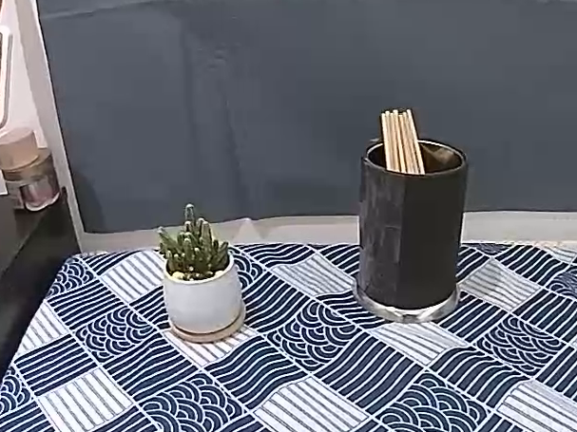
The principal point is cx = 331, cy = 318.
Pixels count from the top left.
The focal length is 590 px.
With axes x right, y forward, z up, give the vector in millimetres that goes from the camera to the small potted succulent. -124, 542, 15
